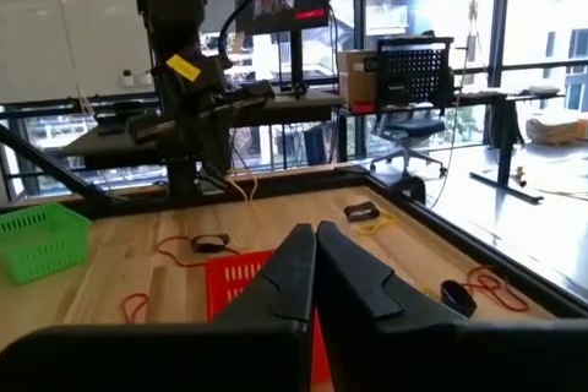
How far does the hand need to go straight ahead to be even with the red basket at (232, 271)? Close to 27 cm.
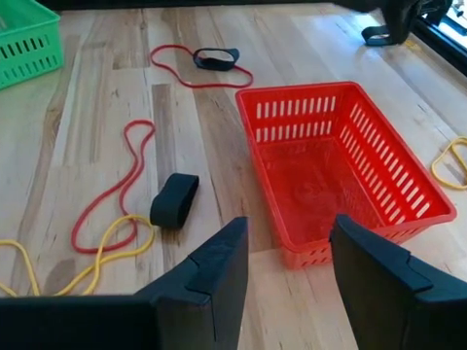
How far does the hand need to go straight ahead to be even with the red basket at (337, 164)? Close to 18 cm.
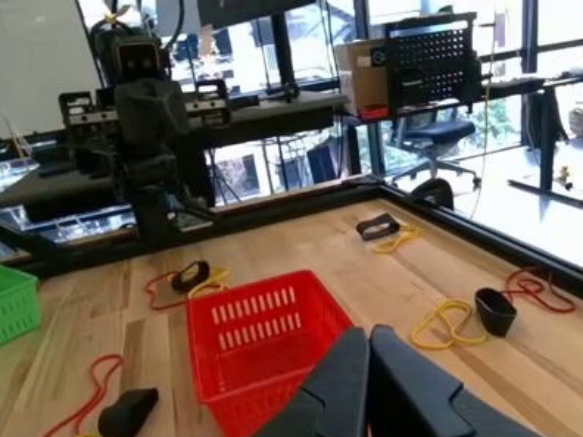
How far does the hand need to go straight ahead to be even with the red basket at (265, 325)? Close to 29 cm.
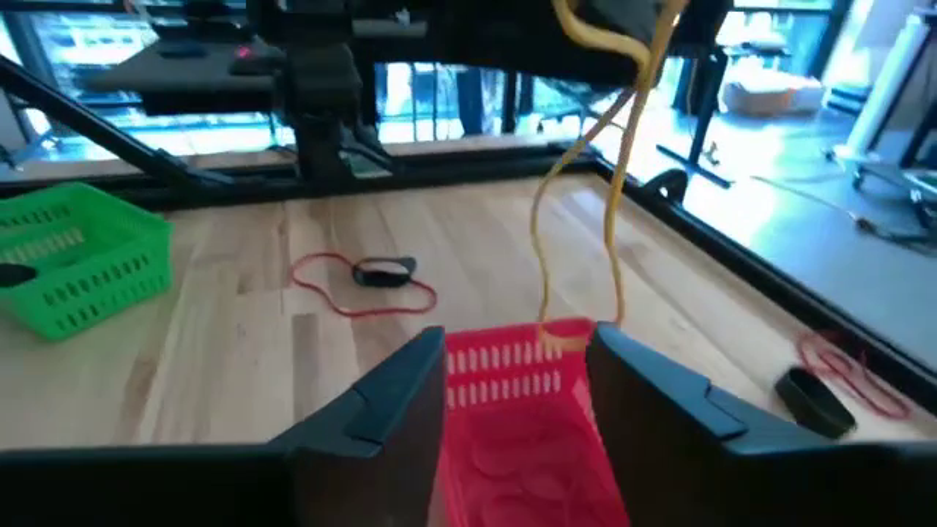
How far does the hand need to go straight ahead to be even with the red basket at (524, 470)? Close to 11 cm.
